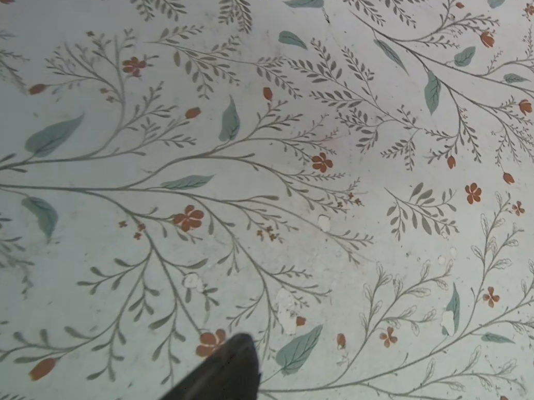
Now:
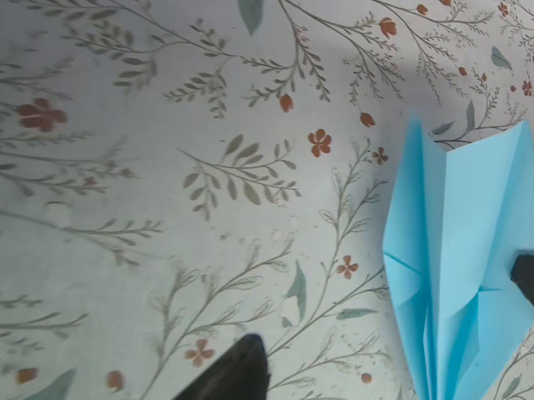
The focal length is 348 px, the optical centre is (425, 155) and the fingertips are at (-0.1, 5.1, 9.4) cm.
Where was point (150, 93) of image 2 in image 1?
[373, 152]
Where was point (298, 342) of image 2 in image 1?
[453, 350]
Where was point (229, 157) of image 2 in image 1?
[414, 198]
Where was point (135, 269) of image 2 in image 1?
[357, 266]
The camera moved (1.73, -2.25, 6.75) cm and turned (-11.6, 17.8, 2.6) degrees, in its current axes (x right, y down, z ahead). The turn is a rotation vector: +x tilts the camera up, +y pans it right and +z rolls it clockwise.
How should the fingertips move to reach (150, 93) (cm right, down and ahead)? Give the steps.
In image 1: (373, 152)
Lens distortion: small
With the camera's turn undone = (373, 152) rotated by (11.6, -17.8, -2.6) degrees = (248, 81)
Disparity in x = 248 − 150 = 98 px
Pixels from centre = 248 − 425 = -177 px
Depth = (focal length × move right − pixels from centre × move ahead) ÷ disparity = (348 × 1.73 − (-177) × 6.75) ÷ 98 = (602.04 − (-1194.75)) ÷ 98 = 1796.79 ÷ 98 = 18.3 cm
Right of the camera ≈ -14.5 cm
Down from the camera ≈ -3.0 cm
Offset = (right, down, depth) − fingertips = (-14.5, -3.0, 18.3) − (-0.1, 5.1, 9.4) = (-14.4, -8.1, 8.9) cm
Between the fingers? no
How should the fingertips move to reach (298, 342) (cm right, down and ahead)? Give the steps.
In image 1: (453, 350)
Lens distortion: small
With the camera's turn undone = (453, 350) rotated by (11.6, -17.8, -2.6) degrees = (352, 269)
Disparity in y = 269 − 342 = -73 px
Pixels from centre = 269 − 155 = 114 px
Depth = (focal length × move down − pixels from centre × move ahead) ÷ disparity = (348 × (-2.25) − 114 × 6.75) ÷ (-73) = (-783 − 769.5) ÷ (-73) = -1552.5 ÷ (-73) = 21.3 cm
Right of the camera ≈ -7.7 cm
Down from the camera ≈ 10.8 cm
Offset = (right, down, depth) − fingertips = (-7.7, 10.8, 21.3) − (-0.1, 5.1, 9.4) = (-7.6, 5.7, 11.9) cm
Between the fingers? no
